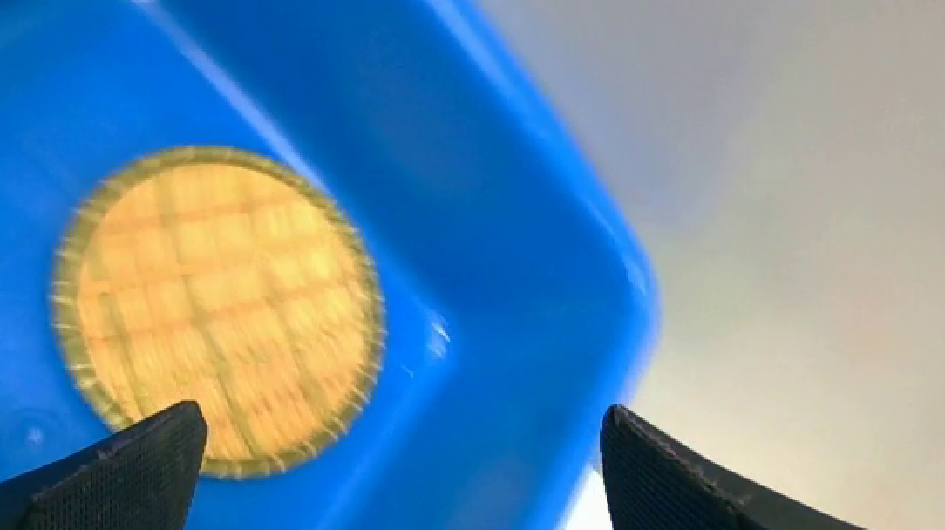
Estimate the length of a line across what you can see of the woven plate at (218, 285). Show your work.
Physical size ≈ 17.7 cm
Edges: (68, 233), (373, 383)
Size in pixels = √((373 − 68)² + (383 − 233)²) = 340 px
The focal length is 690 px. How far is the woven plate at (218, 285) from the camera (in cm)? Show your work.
Distance = focal length × physical size ÷ size in pixels = 690 × 17.7 ÷ 340 = 35.9 cm
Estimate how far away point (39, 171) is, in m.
0.34
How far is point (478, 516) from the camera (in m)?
0.33
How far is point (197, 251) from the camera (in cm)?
36.3
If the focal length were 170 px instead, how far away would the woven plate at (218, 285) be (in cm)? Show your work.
Distance = focal length × physical size ÷ size in pixels = 170 × 17.7 ÷ 340 = 8.8 cm
